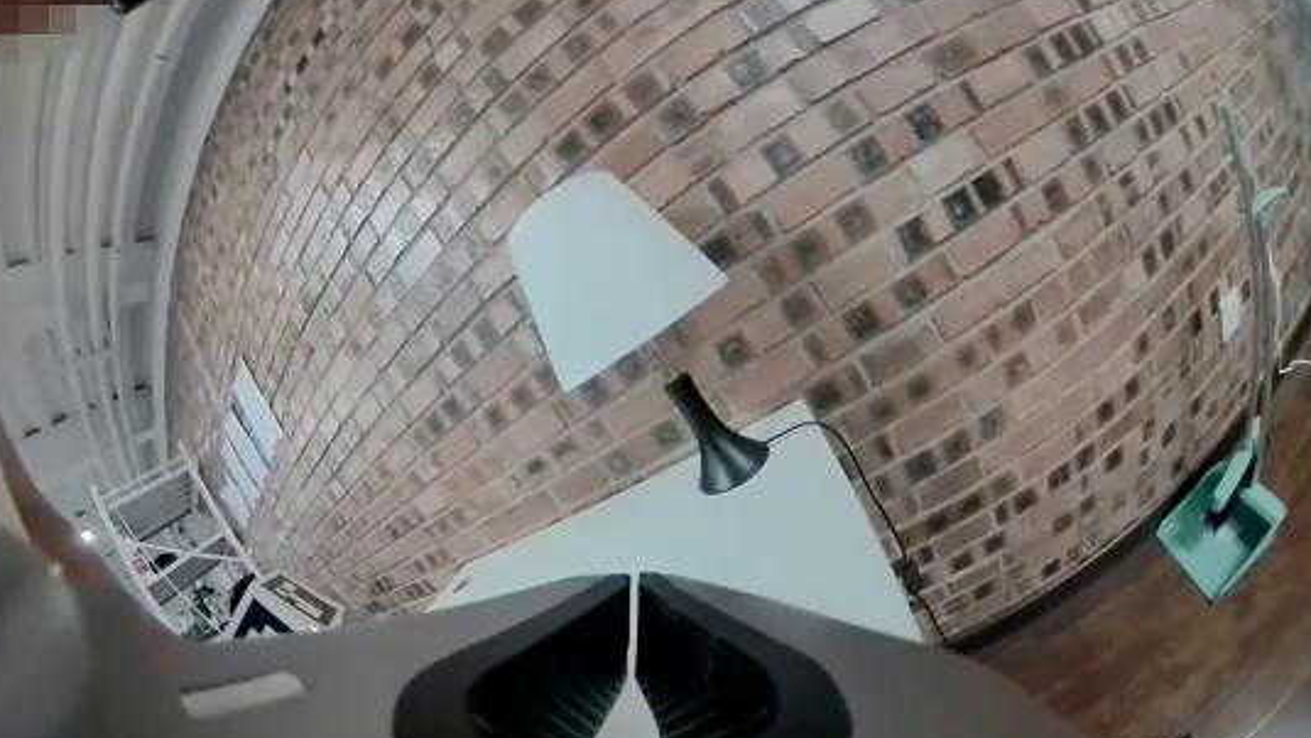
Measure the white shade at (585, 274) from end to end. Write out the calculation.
Real span ≈ 16.2 cm
Endpoints: (531, 311), (665, 221)
Apparent span = √((665 - 531)² + (311 - 221)²) = 161 px
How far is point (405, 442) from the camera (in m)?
0.72
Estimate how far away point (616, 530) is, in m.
0.49
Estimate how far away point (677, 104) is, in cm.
41.1
